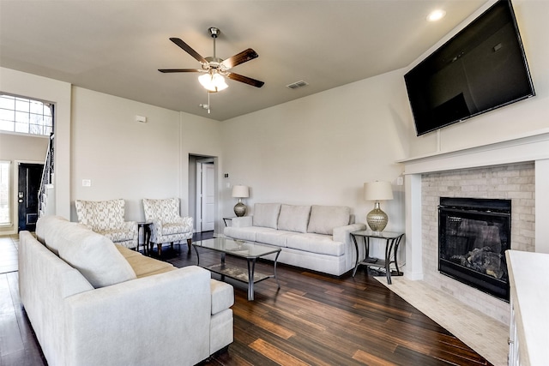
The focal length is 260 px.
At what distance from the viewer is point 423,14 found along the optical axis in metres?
2.58

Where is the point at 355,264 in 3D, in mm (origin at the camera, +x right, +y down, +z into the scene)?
(1192, 1198, 3822)

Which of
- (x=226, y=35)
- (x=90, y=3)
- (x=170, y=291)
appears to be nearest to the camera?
(x=170, y=291)

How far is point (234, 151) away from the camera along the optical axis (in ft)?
20.9

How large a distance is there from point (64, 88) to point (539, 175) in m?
6.08

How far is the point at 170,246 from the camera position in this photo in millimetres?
5402

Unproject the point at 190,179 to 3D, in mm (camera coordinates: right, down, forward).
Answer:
(-2285, -94, 7102)

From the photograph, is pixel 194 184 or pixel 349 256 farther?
pixel 194 184

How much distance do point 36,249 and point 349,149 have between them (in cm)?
400

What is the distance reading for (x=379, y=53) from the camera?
3330 millimetres

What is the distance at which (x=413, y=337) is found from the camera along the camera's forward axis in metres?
2.06

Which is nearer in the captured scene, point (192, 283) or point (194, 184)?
point (192, 283)

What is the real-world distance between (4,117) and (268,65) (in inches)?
280

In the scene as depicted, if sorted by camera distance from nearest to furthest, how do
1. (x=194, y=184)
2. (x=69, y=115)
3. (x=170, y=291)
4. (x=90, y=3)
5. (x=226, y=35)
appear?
1. (x=170, y=291)
2. (x=90, y=3)
3. (x=226, y=35)
4. (x=69, y=115)
5. (x=194, y=184)

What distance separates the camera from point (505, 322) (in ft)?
7.28

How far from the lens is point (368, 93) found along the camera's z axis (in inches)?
162

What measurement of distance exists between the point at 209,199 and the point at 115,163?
2728mm

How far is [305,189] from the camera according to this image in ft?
16.2

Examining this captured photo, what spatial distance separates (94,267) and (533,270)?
6.90 ft

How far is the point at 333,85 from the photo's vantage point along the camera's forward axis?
14.4ft

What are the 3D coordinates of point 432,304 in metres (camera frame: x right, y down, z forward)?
(1.61, 1.24, 2.64)

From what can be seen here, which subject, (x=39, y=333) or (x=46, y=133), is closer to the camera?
(x=39, y=333)

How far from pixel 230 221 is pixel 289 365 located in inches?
182
